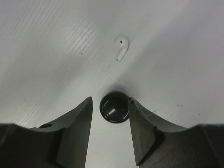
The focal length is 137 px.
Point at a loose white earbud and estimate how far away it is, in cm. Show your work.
Location: (121, 47)
Edges: (121, 36), (122, 57)
Size in pixels = √((122 − 121)² + (57 − 36)²) = 21 px
True size ≈ 2.8 cm
Depth = focal length × true size / size in pixels = 137 × 2.8 / 21 = 18.3 cm
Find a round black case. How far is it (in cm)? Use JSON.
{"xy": [114, 107], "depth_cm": 19.5}
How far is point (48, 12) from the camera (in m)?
0.182
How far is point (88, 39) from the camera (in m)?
0.189
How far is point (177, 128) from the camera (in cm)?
6.8
